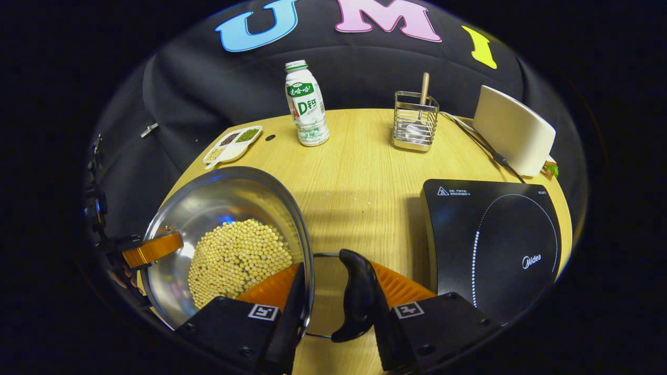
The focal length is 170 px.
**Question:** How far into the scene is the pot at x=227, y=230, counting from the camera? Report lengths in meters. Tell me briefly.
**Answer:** The camera is 0.206 meters from the pot at x=227, y=230.

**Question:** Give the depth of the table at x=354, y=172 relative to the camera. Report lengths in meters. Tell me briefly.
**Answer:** That's 0.267 meters.

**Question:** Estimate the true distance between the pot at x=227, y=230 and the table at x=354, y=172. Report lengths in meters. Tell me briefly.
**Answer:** It's about 0.222 meters.

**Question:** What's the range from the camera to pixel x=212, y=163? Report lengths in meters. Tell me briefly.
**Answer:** That's 0.329 meters.

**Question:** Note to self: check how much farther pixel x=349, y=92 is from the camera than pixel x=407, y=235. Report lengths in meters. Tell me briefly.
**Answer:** Pixel x=349, y=92 is 0.330 meters farther back.

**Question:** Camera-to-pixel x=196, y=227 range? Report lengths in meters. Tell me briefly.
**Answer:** 0.192 meters or so.

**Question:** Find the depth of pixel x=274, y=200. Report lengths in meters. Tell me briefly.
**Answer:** Approximately 0.181 meters.

